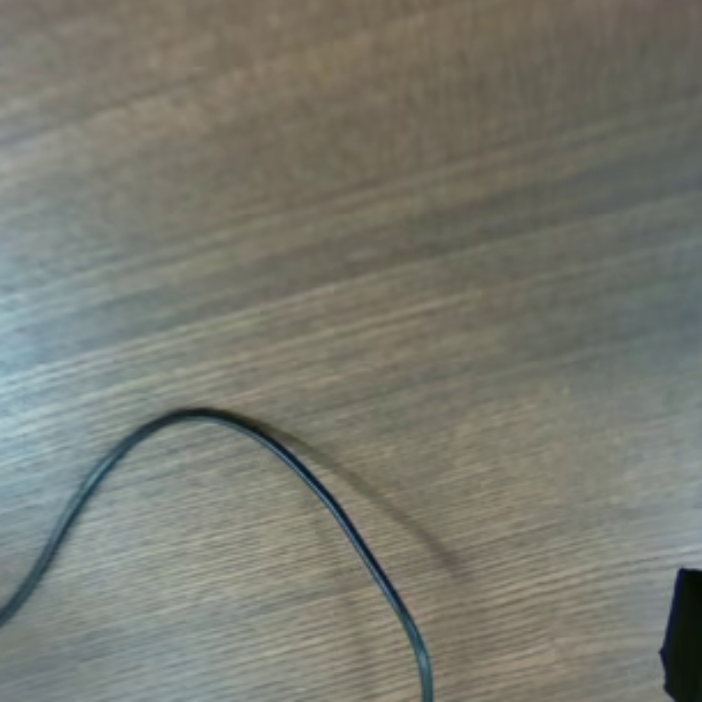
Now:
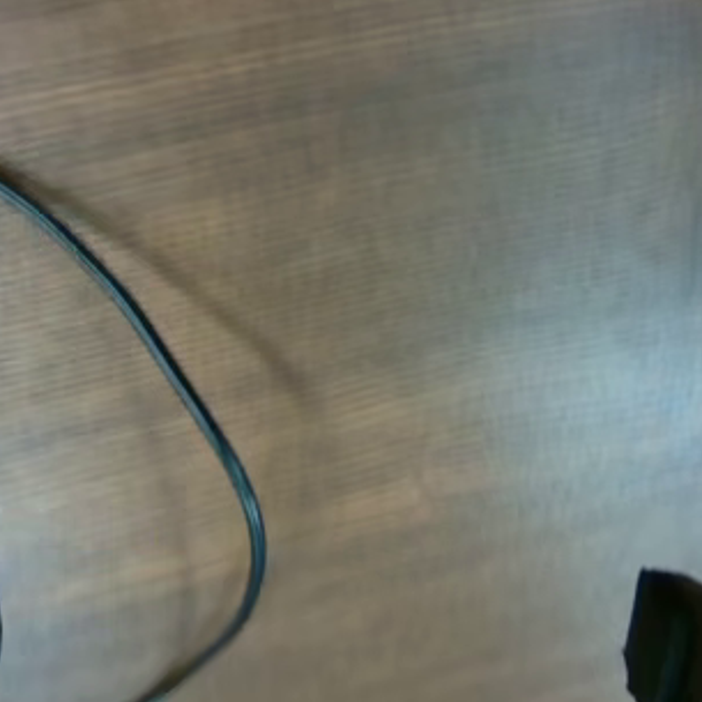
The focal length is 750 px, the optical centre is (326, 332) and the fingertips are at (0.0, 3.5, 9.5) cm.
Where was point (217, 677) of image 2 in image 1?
out of view
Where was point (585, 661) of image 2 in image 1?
out of view
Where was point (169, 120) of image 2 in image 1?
[360, 392]
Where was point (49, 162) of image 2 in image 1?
[287, 421]
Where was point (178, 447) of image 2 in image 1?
[367, 608]
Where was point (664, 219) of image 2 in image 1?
out of view
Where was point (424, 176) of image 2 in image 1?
[531, 414]
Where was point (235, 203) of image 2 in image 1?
[402, 437]
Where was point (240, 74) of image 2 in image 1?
[403, 361]
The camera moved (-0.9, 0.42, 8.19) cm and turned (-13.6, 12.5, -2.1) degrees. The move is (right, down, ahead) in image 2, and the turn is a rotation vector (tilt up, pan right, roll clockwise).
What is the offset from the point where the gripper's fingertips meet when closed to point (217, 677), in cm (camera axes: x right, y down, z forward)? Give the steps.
Match in image 1: out of view, so can't triangulate
Estimated depth ≈ 21.4 cm
Right of the camera = (x - centre x) * depth / focal length = (217 - 326) * 21.4 / 750 = -3.1 cm
Down from the camera = (y - centre y) * depth / focal length = (677 - 332) * 21.4 / 750 = 9.8 cm
From the fingertips = (right, down, depth) - fingertips = (-3.1, 9.8, 21.4) - (0.0, 3.5, 9.5) = (-3.1, 6.3, 11.9) cm
Between the fingers? no
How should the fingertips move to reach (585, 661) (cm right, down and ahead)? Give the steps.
Match in image 1: out of view, so can't triangulate
Estimated depth ≈ 24.6 cm
Right of the camera ≈ 8.6 cm
Down from the camera ≈ 10.9 cm
From the fingertips = (right, down, depth) - fingertips = (8.6, 10.9, 24.6) - (0.0, 3.5, 9.5) = (8.6, 7.4, 15.1) cm
Between the fingers? no
